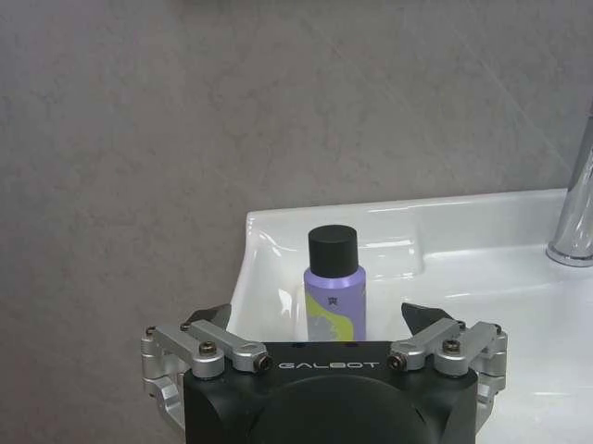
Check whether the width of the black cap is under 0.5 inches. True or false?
False
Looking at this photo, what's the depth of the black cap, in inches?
Somewhere near 9.3 inches.
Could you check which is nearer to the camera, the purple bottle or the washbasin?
The purple bottle, it seems.
